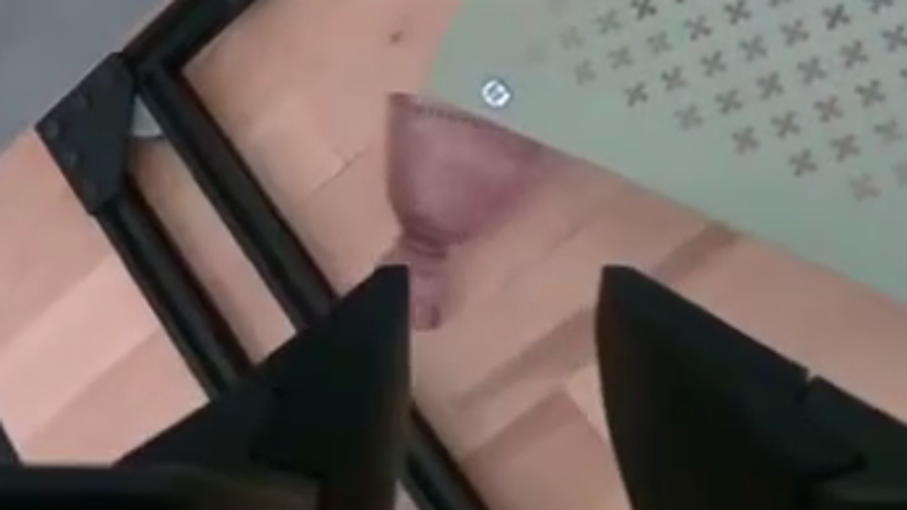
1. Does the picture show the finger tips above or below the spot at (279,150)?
below
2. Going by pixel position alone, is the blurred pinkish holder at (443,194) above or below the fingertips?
above
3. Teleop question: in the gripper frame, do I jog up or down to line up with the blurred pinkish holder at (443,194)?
down
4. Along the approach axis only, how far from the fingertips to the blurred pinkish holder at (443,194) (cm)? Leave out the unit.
27.5
